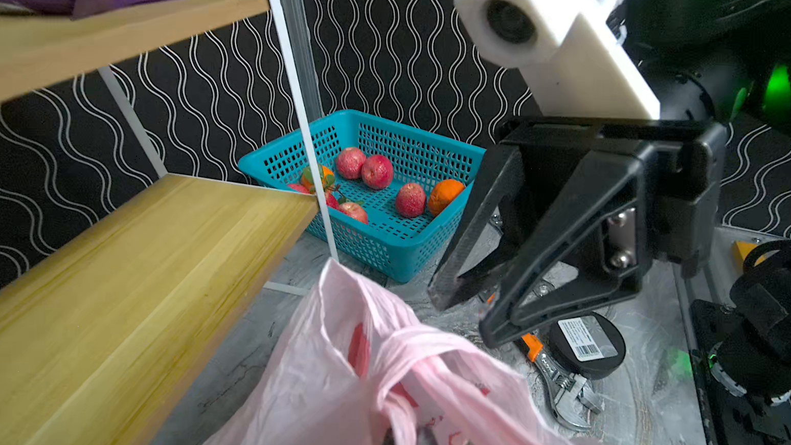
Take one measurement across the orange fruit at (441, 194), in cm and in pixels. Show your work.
Actual size ~ 6.3 cm
Edges: (428, 208), (456, 180)
Size in the image = sqrt((456 - 428)**2 + (208 - 180)**2) = 40 px
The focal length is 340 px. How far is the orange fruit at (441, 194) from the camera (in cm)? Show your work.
Depth = focal length * actual size / size in the image = 340 * 6.3 / 40 = 53.5 cm
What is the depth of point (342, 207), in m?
0.530
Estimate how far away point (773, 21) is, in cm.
16.0
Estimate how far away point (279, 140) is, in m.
0.596
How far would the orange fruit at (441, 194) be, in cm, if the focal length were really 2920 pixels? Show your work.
Depth = focal length * actual size / size in the image = 2920 * 6.3 / 40 = 459.9 cm
